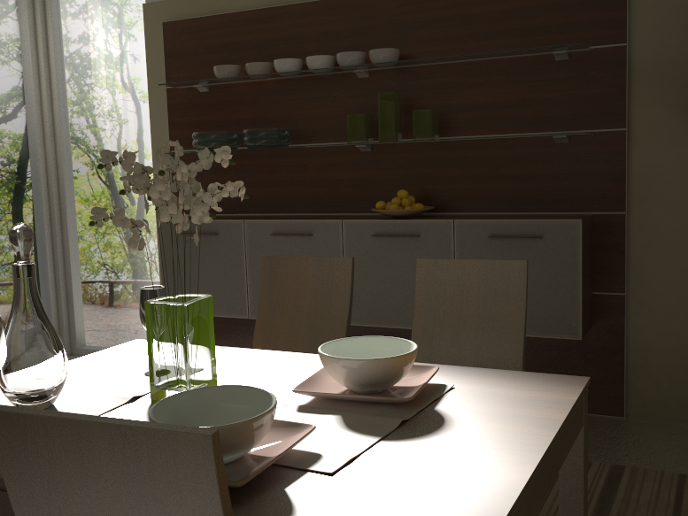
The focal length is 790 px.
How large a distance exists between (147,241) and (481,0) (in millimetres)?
2739

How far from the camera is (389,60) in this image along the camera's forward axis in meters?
4.10

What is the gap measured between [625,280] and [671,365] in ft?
1.57

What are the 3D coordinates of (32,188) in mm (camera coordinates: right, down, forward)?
(-2199, -494, 5531)

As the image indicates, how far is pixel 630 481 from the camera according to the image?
10.5 feet

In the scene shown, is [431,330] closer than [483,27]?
Yes

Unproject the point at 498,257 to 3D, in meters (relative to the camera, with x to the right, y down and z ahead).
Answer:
(0.75, 0.00, 3.82)

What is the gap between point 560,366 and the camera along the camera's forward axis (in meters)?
4.10

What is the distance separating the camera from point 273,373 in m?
2.05

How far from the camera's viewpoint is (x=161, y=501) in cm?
98

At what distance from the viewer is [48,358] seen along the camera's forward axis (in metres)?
1.76

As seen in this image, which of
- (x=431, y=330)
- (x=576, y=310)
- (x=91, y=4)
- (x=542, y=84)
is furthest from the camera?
(x=91, y=4)

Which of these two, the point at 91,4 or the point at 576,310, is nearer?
the point at 576,310

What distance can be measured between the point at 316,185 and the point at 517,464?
131 inches

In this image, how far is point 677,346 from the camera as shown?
3870 mm

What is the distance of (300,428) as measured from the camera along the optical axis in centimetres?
151

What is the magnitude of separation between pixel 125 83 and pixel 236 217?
4.62 ft

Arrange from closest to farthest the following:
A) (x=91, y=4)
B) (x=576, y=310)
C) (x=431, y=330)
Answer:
(x=431, y=330) → (x=576, y=310) → (x=91, y=4)

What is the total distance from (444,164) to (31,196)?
9.96 feet

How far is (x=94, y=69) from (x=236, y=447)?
15.2 ft

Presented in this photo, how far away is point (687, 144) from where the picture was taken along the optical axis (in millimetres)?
3744

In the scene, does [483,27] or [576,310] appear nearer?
[576,310]

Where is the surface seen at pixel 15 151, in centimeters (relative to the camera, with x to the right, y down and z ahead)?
(-226, -73, 539)
